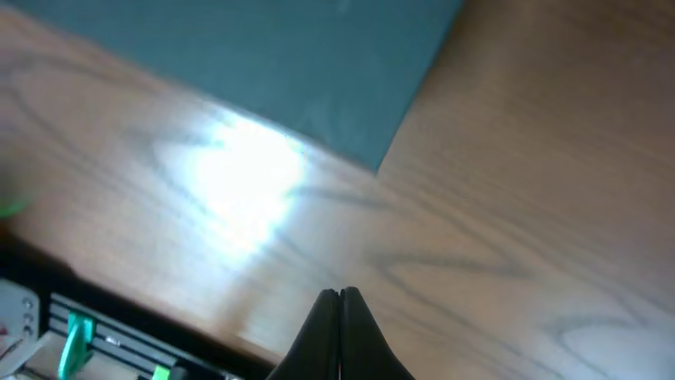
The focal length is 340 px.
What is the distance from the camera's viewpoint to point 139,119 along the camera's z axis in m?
0.240

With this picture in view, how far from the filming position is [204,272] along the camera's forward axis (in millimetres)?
289

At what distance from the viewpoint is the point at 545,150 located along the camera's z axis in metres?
0.203

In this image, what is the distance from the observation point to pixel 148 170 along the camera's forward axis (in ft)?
0.839

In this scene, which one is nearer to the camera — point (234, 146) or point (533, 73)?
point (533, 73)

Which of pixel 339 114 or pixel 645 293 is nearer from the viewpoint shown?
pixel 339 114

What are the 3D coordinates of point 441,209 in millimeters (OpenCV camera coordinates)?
(72, 14, 230)

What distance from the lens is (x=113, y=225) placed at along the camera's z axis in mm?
284

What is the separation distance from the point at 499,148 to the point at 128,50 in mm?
198

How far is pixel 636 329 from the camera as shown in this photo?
24.3cm

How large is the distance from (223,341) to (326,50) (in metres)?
0.296

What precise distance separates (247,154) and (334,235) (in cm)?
8.5

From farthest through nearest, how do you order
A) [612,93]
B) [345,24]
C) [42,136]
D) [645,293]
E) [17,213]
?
[17,213] > [42,136] > [645,293] > [612,93] > [345,24]

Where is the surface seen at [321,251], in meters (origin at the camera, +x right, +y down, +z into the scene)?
(-0.010, 0.048, 0.260)

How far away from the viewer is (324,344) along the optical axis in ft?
0.207

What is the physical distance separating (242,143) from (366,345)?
0.638 feet

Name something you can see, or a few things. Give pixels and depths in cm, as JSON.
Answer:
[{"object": "box", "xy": [264, 63], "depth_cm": 12.5}, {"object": "rail", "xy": [114, 341], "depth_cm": 31.8}]

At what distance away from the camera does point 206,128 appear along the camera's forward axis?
0.768ft
